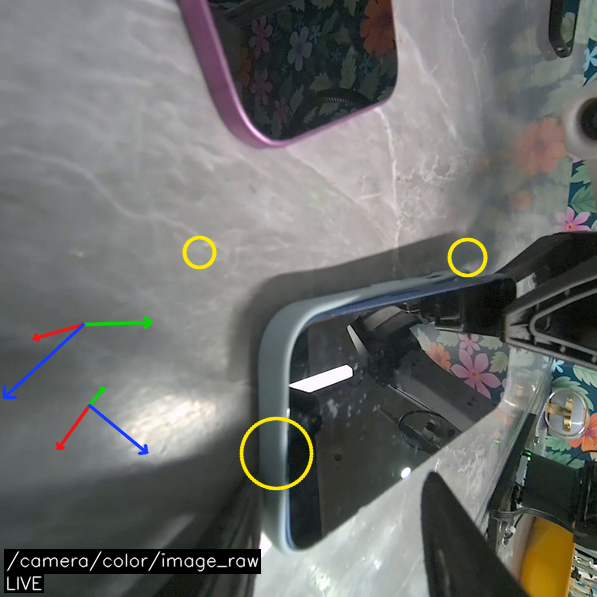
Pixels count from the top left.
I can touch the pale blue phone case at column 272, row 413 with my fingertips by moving 0.02 m left, 0.02 m up and 0.01 m forward.
